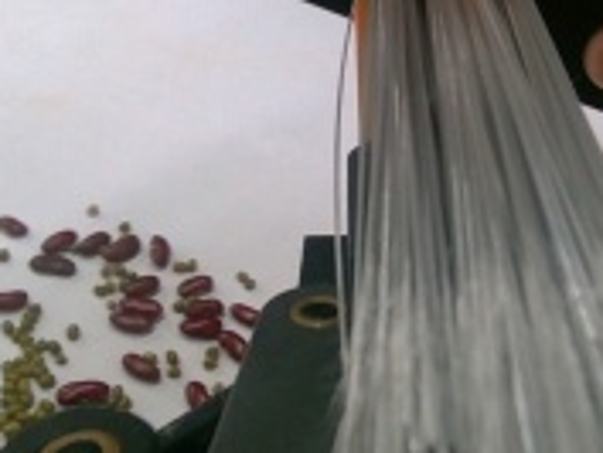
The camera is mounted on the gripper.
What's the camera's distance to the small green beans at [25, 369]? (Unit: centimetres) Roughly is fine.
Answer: Roughly 26 centimetres.
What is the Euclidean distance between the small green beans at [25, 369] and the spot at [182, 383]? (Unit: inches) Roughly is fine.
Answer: That's roughly 2 inches.
